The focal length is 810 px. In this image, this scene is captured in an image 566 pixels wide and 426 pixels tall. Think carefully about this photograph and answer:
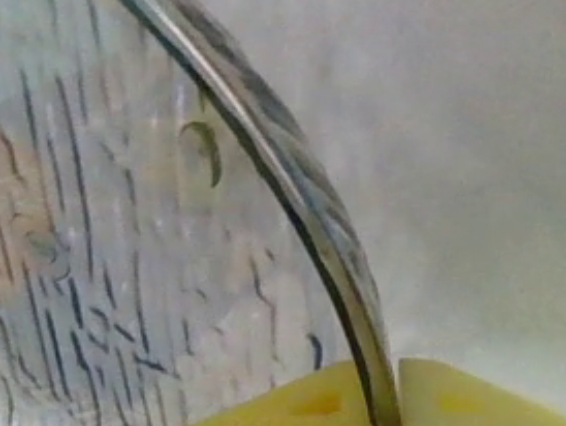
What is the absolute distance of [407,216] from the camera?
91 millimetres

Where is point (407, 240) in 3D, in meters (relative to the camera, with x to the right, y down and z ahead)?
(0.014, 0.003, 0.093)

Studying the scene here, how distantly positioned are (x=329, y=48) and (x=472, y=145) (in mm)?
18

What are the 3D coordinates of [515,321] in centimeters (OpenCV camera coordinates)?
(2.6, 1.2, 9.2)

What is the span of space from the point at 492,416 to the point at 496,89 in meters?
0.031

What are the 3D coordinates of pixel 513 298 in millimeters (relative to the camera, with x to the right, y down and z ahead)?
(26, 10, 90)

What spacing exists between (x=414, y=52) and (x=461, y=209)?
19 millimetres

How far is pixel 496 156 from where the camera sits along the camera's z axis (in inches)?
3.13

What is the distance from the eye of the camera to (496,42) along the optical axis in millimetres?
72

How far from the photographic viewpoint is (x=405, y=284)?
9.7cm

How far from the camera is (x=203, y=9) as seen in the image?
0.293 ft

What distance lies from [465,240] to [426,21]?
0.026 metres

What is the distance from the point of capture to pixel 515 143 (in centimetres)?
7.8

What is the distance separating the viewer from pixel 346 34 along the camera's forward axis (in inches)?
3.16

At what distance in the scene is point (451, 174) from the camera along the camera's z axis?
0.084m

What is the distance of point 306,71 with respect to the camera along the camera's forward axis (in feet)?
0.282
